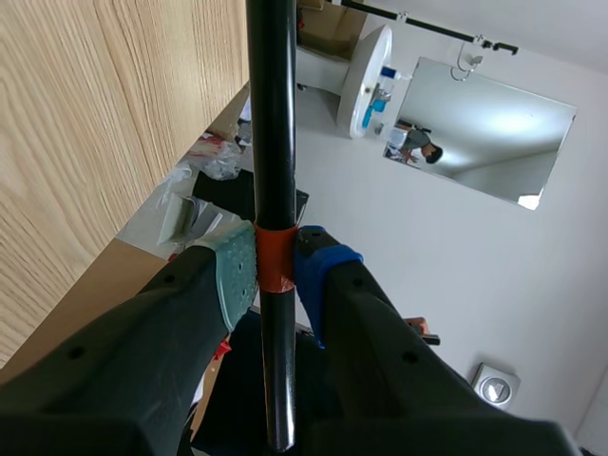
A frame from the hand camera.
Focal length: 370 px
(1) Please tell me the depth of the spot at [464, 361] as seen from the camera. Use centimeters. Round it. Say it as you would aloud.
Solution: two hundred twenty-four centimetres
(2) Estimate how far the spot at [211, 20] lies from the spot at [370, 68] in the physical scene. Use centimeters. Round it. Say it as you would aloud.
Solution: one hundred seventy-two centimetres
(3) Guess how far the spot at [561, 341] is from the lens. Use centimeters. Round it. Say it as you would aloud.
Solution: two hundred fifteen centimetres
(4) I want to know how far the spot at [211, 20] is from the camera. Use centimeters. Round it. Say it as you would aloud.
Solution: twenty-nine centimetres
(5) Is the spot at [549, 243] more distant from the camera than 400 centimetres?
Solution: no
